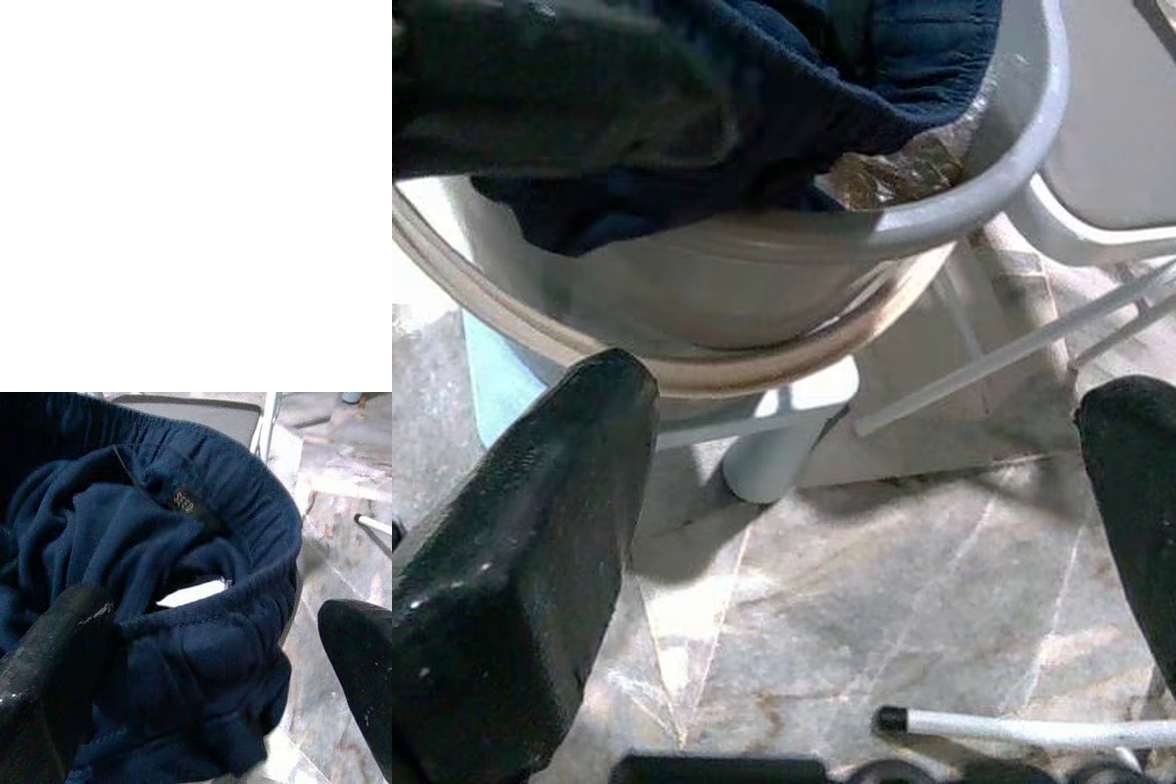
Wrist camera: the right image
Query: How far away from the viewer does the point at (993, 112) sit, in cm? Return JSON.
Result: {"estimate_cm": 32.1}
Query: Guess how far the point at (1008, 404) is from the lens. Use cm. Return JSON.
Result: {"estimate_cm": 98.1}
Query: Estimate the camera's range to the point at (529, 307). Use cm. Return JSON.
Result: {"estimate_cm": 30.3}
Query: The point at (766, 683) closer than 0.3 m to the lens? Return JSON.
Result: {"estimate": false}
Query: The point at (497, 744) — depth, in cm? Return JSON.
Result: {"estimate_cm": 6.5}
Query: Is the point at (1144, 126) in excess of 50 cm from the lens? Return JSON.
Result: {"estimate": true}
